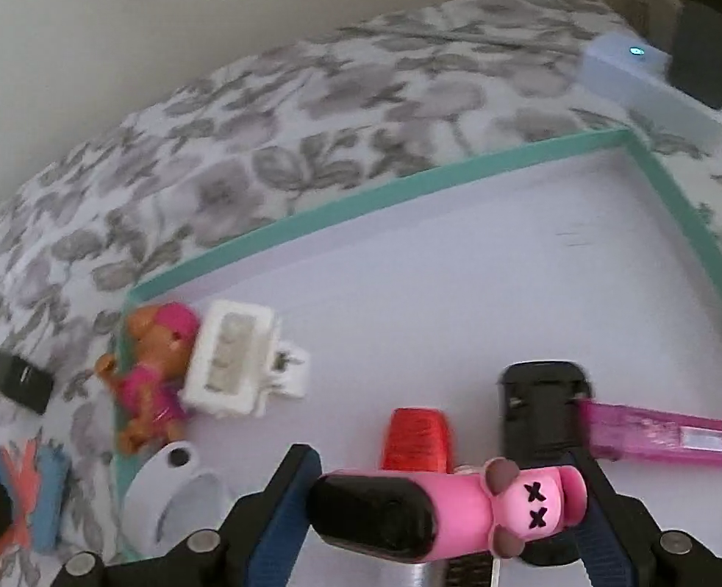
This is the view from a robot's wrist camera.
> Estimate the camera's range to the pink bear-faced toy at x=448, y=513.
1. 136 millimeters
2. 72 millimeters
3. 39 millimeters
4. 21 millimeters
2.
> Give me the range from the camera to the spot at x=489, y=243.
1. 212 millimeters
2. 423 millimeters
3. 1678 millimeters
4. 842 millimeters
1.
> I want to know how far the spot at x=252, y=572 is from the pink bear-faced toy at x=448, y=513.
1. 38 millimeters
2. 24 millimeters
1.
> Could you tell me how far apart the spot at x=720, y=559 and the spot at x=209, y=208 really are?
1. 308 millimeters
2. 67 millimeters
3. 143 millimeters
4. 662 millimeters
1.
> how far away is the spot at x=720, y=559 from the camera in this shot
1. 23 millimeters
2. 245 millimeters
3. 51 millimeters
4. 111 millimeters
3.
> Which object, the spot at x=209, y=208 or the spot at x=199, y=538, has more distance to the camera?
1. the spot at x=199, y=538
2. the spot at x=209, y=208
2.
